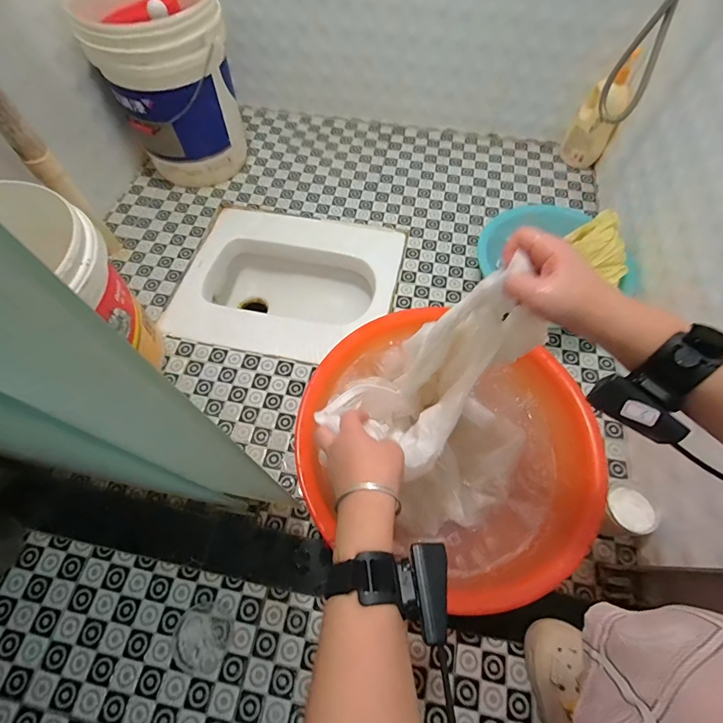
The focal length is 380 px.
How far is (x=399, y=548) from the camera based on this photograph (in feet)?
1.95

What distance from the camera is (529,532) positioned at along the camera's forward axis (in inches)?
23.85

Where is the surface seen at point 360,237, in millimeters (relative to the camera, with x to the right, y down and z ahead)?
(-4, -320, 982)

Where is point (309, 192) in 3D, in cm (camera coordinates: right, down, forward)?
(-14.4, -46.6, 104.8)

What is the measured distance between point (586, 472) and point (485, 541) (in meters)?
0.20

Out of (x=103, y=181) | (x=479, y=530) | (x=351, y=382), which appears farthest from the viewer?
(x=103, y=181)

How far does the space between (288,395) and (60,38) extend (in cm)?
92.6

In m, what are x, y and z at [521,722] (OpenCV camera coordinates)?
(0.226, 0.508, 0.536)

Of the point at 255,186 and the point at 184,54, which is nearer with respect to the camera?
the point at 184,54

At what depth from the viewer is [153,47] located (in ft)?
2.51

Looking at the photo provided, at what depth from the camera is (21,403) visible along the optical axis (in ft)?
2.48

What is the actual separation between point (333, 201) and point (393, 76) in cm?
37.2

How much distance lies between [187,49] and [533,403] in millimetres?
994

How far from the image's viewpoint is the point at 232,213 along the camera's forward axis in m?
1.01

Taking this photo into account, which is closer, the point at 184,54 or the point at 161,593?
the point at 161,593

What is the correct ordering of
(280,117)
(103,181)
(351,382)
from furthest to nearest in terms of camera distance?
(280,117)
(103,181)
(351,382)

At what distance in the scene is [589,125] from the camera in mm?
946

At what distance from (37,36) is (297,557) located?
1169 millimetres

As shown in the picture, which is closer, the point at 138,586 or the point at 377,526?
the point at 377,526

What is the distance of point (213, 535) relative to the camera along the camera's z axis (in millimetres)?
652

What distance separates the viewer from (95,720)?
22.37 inches

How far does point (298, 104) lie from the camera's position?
1.15m

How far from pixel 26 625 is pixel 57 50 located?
44.92 inches
